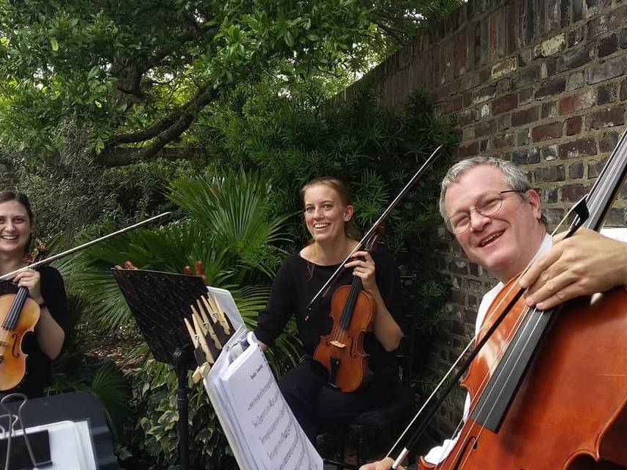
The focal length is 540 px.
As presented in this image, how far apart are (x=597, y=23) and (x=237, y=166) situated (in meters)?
2.40

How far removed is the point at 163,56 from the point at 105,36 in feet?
3.23

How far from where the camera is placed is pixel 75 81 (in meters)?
2.72

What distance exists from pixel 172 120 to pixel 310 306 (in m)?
3.23

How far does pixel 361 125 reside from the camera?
10.7 feet

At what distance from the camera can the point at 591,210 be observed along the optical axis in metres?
1.03

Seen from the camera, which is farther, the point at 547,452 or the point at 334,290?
the point at 334,290

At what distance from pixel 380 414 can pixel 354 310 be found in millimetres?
452

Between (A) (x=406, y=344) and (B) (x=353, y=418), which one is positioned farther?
(A) (x=406, y=344)

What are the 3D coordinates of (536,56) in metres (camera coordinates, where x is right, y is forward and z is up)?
(0.94, 2.28, 0.75)

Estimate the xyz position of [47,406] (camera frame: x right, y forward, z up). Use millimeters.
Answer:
(-535, 1081, -345)

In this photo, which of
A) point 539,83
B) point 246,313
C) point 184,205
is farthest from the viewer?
point 184,205

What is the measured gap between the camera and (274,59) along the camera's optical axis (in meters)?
2.74

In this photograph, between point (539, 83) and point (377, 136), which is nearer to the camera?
point (539, 83)

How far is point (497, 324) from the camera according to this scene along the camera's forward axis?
1.14 m

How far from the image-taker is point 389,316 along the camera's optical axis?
7.72ft

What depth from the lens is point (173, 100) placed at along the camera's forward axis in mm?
5794

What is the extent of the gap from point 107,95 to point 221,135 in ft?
3.74

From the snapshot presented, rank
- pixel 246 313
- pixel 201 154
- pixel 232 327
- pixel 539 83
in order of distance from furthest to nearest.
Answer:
pixel 201 154 → pixel 246 313 → pixel 539 83 → pixel 232 327

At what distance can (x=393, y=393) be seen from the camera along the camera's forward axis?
2.43 meters

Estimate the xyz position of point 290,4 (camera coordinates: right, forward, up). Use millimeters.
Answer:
(-102, 2412, 1034)

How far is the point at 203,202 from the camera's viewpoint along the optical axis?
127 inches

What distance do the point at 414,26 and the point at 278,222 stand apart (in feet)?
9.59
